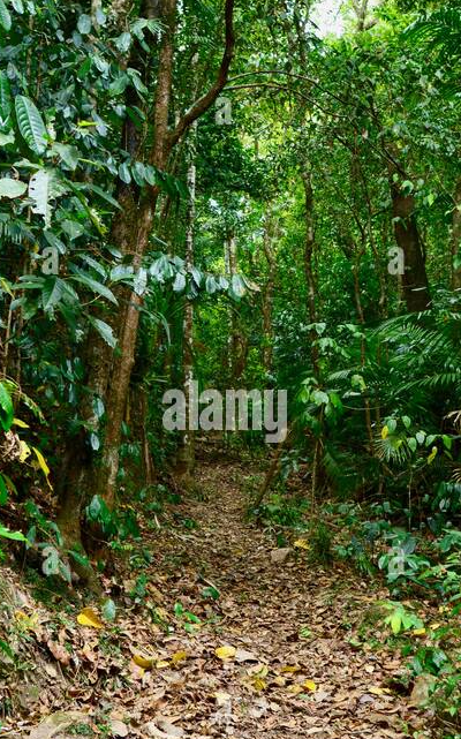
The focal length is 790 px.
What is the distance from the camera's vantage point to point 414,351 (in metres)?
7.05

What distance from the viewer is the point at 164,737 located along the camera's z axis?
374cm

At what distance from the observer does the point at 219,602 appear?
5.82 m

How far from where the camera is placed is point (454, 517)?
6.66 meters

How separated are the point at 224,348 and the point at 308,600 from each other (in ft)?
32.6

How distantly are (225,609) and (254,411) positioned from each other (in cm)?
643

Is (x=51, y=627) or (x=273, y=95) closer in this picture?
(x=51, y=627)

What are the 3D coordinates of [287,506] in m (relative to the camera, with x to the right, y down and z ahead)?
(0.61, 1.49, 8.39)

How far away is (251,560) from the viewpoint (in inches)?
271

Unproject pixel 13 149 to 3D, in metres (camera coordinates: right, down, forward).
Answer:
(-0.93, -0.92, 3.52)

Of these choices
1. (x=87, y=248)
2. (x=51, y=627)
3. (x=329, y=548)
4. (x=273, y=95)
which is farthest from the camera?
(x=273, y=95)

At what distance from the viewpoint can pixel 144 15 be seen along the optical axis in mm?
5329

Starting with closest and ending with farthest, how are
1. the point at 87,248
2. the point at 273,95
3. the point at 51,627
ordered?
the point at 51,627 → the point at 87,248 → the point at 273,95

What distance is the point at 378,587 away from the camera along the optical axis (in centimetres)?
613

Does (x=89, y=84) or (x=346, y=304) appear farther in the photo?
(x=346, y=304)

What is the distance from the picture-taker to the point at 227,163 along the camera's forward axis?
33.8 feet

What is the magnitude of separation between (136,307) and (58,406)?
793mm

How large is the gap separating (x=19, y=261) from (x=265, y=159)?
7.33m

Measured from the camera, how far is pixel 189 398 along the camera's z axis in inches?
364

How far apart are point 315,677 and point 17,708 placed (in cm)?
203

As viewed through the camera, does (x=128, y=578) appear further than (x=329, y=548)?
No

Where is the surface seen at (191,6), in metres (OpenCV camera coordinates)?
(-0.40, -3.68, 8.70)

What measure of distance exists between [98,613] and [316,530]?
3.06 m
